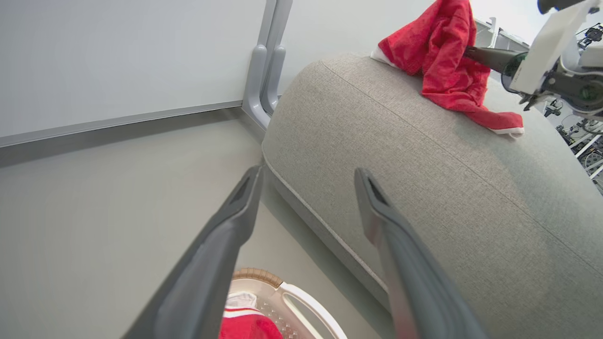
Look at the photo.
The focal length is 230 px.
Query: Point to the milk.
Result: I can't tell, because I don't see any milk.
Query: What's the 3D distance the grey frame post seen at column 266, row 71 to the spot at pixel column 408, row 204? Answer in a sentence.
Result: distance from the grey frame post seen at column 266, row 71 to the spot at pixel column 408, row 204 is roughly 520 millimeters
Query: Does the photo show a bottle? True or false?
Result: false
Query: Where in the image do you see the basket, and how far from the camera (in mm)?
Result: column 302, row 301, 252 millimeters
